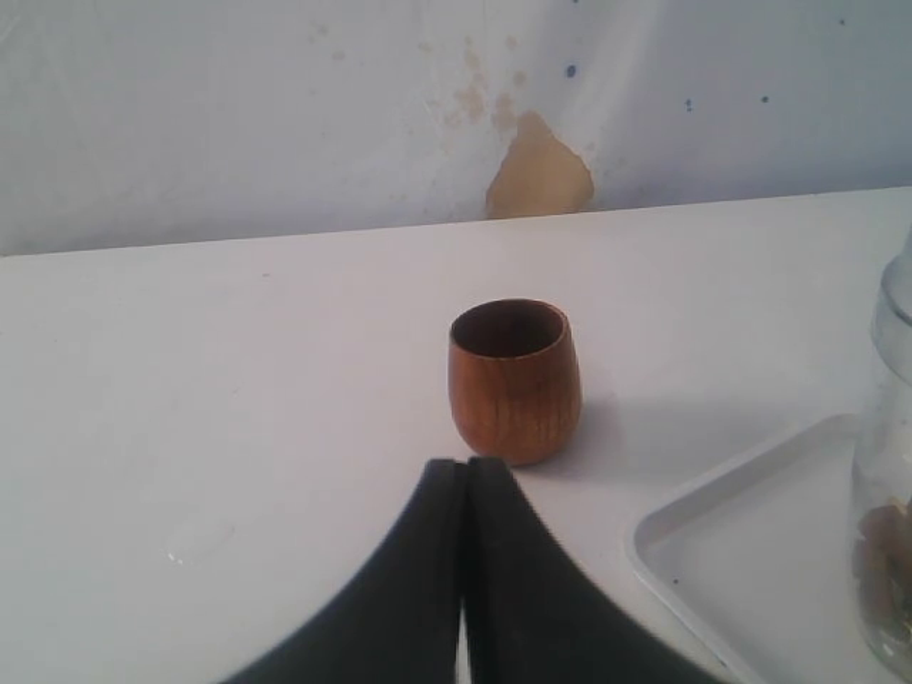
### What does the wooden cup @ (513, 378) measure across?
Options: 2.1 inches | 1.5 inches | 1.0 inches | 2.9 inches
2.9 inches

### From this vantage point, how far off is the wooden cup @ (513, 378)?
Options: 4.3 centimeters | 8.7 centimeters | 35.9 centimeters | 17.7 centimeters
35.9 centimeters

